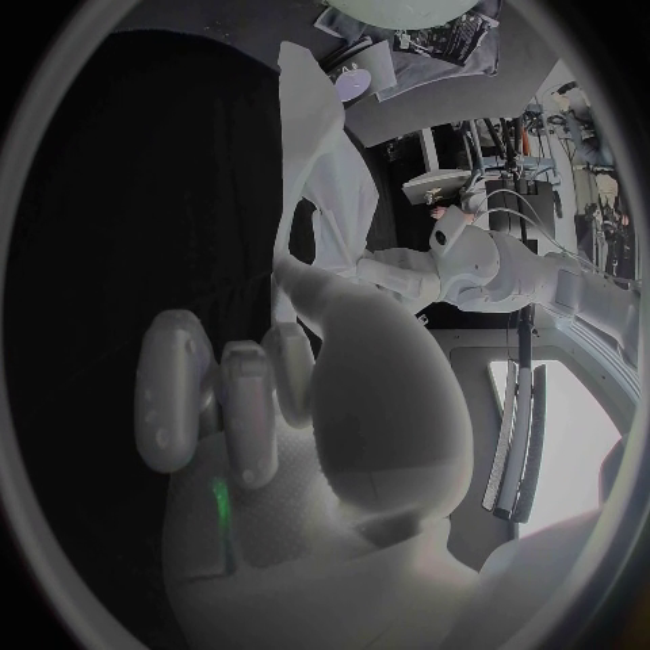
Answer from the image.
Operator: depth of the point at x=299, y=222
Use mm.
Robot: 722
